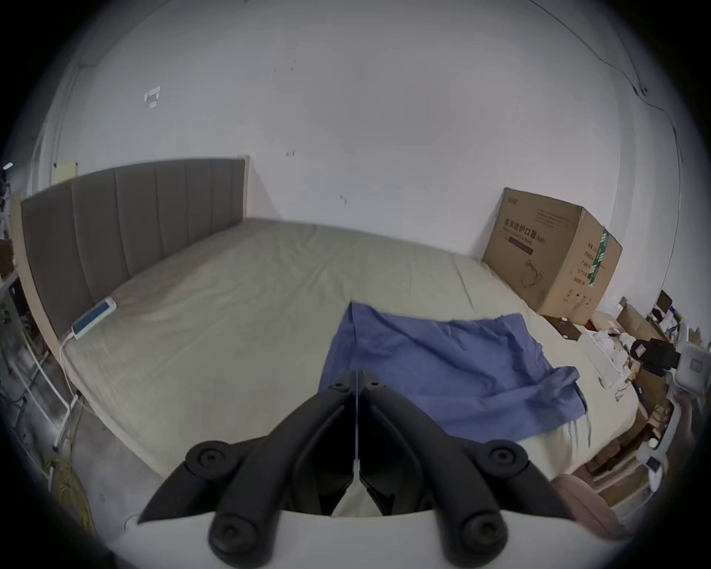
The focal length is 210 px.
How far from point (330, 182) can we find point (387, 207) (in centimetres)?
34.0

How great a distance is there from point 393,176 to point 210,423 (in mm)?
1190

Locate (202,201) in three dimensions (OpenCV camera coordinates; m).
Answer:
(-0.651, -0.355, 0.692)

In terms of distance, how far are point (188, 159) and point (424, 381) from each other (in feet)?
3.358

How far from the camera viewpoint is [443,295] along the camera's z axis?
2.109ft

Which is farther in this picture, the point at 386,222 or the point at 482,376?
the point at 386,222

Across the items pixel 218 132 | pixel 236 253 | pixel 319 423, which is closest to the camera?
pixel 319 423

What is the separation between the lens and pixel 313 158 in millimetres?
988

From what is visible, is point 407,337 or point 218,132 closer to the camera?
point 407,337

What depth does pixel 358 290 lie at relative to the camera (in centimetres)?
57.6

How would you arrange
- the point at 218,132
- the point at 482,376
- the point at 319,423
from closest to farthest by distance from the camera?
the point at 319,423 < the point at 482,376 < the point at 218,132

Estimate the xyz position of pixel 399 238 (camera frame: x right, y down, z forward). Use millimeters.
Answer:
(252, -274, 1180)

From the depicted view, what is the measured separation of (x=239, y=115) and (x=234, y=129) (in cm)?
9.5

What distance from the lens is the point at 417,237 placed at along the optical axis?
1171 mm

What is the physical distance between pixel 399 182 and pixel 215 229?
966mm

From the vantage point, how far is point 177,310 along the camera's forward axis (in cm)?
35.9

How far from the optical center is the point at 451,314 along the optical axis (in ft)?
1.788

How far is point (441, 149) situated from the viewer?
92.3 centimetres

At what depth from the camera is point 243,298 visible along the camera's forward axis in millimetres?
453

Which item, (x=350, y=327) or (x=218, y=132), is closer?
(x=350, y=327)

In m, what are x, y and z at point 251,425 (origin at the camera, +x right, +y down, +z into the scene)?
(-0.139, 0.186, 0.218)

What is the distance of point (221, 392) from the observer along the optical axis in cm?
24.4

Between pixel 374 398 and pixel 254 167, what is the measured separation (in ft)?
4.334
